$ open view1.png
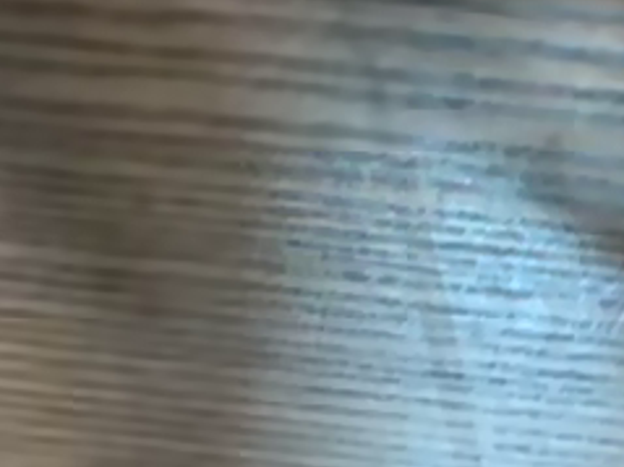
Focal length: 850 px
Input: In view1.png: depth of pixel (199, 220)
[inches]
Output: 3.9 inches
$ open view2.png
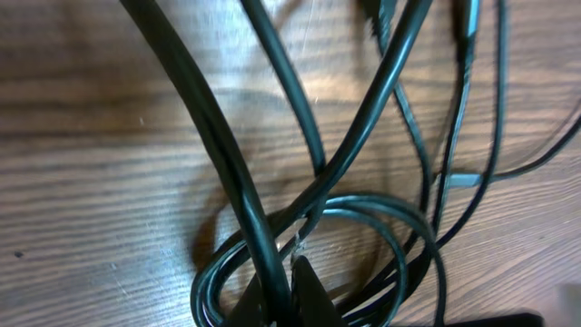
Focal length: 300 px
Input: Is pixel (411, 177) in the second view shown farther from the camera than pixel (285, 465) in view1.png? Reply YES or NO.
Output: YES
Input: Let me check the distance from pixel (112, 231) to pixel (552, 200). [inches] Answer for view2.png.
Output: 12.6 inches
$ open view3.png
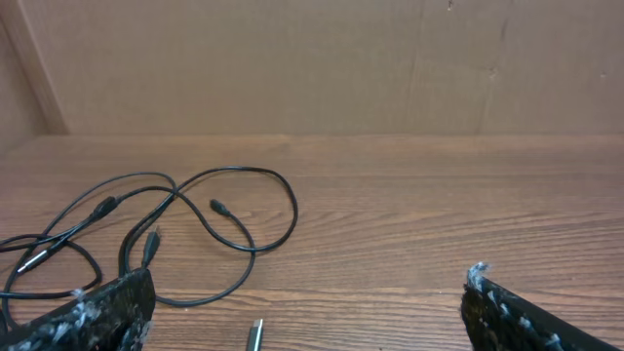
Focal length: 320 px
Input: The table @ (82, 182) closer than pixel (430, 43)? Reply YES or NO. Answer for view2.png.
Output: YES
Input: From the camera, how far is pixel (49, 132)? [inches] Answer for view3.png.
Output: 25.3 inches
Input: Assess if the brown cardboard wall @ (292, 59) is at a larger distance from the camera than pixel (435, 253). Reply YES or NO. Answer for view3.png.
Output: YES
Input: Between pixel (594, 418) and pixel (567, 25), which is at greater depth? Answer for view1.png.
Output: pixel (594, 418)
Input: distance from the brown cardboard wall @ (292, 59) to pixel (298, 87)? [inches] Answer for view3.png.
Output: 2.0 inches
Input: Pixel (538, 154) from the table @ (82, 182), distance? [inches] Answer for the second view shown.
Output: 11.1 inches
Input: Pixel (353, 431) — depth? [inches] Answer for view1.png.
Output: 4.6 inches
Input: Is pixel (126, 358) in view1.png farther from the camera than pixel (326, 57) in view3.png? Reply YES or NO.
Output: NO
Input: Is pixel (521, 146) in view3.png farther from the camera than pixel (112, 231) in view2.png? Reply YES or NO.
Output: YES
